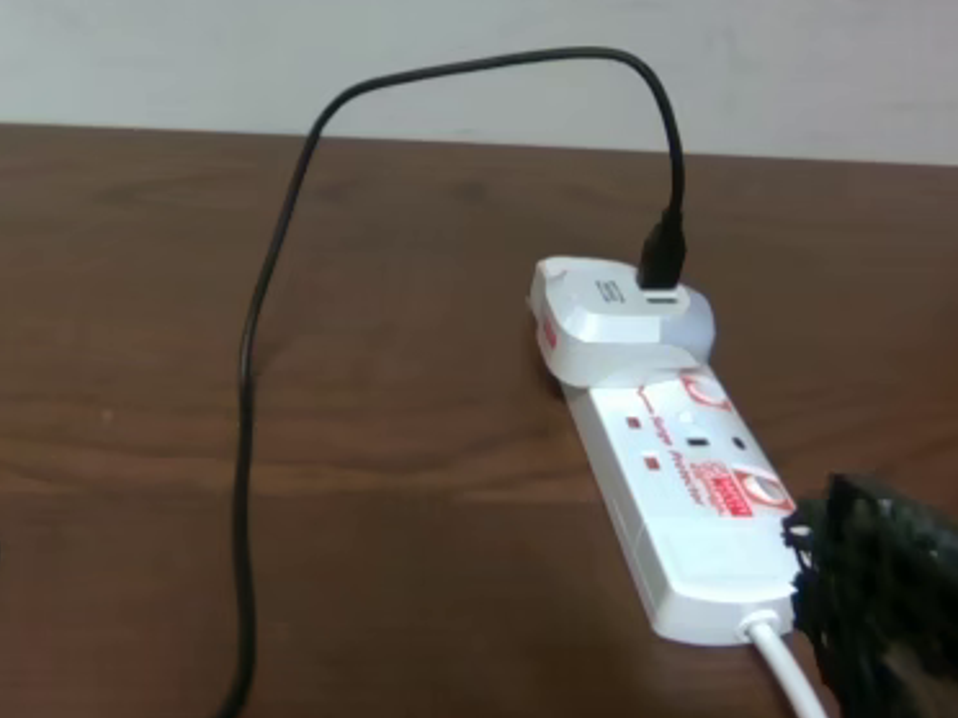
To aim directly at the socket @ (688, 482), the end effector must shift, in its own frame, down.
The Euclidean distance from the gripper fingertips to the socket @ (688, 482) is 23.7 cm.
